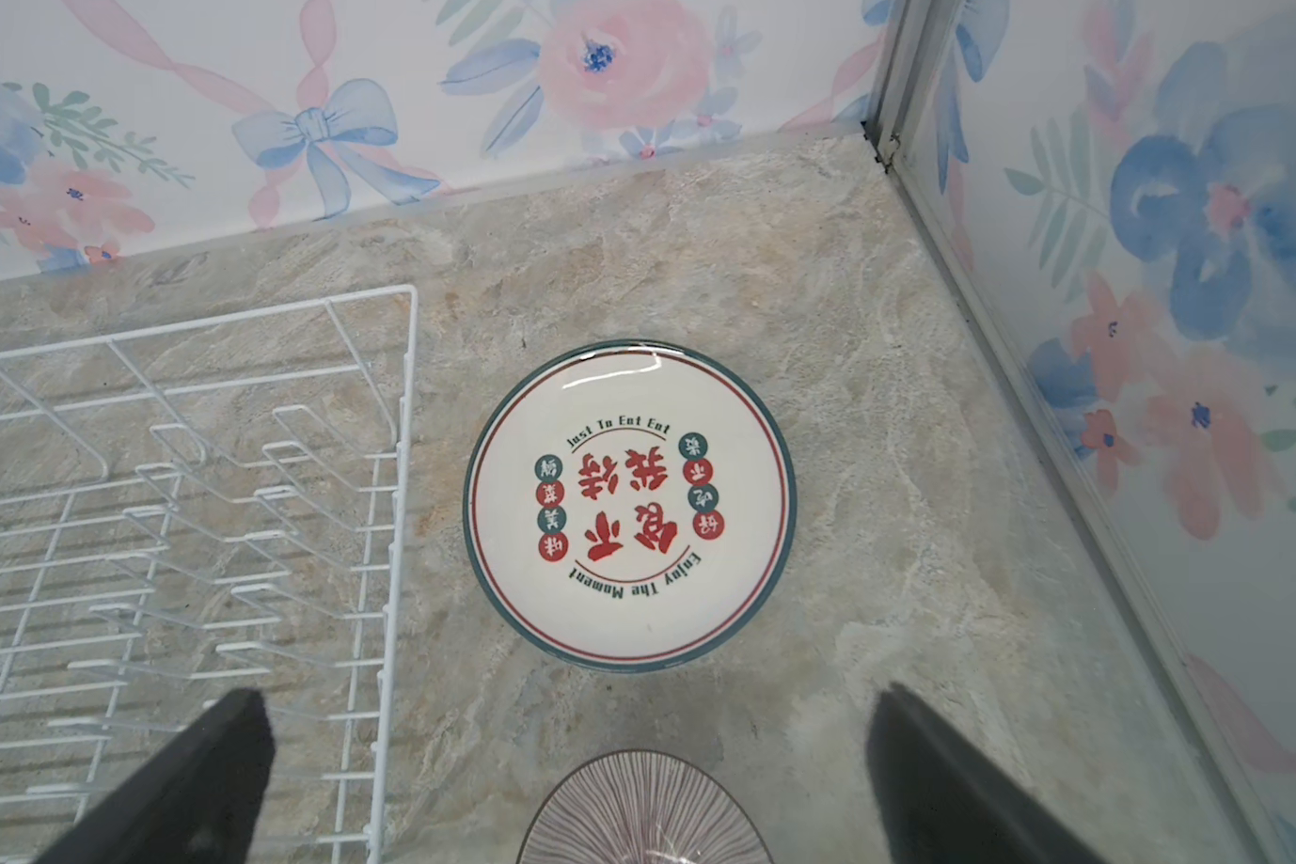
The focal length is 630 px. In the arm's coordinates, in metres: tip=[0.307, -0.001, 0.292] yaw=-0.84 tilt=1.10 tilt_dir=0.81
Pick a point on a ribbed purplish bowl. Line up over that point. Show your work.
Ribbed purplish bowl: at (648, 844)
Where the gripper would land: (643, 815)
Offset right in the picture ≈ 0.001 m
Offset up in the picture ≈ -0.010 m
Picture right, in the arm's axes = (cos(yaw), sin(yaw)) = (cos(-0.84), sin(-0.84)) = (0.667, -0.745)
Picture up, in the arm's axes = (-sin(yaw), cos(yaw)) = (0.745, 0.667)
Move = offset right × picture right + offset up × picture up = 0.001 × (0.667, -0.745) + (-0.010) × (0.745, 0.667) = (-0.007, -0.007) m
Target = tip + move = (0.307, -0.001) + (-0.007, -0.007) = (0.300, -0.008) m
Distance to move = √((-0.007)² + (-0.007)²) = 0.010 m
Lined up already (within 0.02 m)? 0.010 < 0.02, so yes
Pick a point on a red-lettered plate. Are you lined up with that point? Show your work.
Red-lettered plate: at (627, 503)
Where the gripper would land: (643, 815)
Offset right in the picture ≈ 0.000 m
Offset up in the picture ≈ 0.153 m
Picture right, in the arm's axes = (cos(yaw), sin(yaw)) = (cos(-0.84), sin(-0.84)) = (0.667, -0.745)
Picture up, in the arm's axes = (-sin(yaw), cos(yaw)) = (0.745, 0.667)
Move = offset right × picture right + offset up × picture up = 0.000 × (0.667, -0.745) + 0.153 × (0.745, 0.667) = (0.114, 0.102) m
Target = tip + move = (0.307, -0.001) + (0.114, 0.102) = (0.421, 0.101) m
Distance to move = √(0.114² + 0.102²) = 0.153 m
Lined up (within 0.02 m)? 0.153 ≥ 0.02, so no
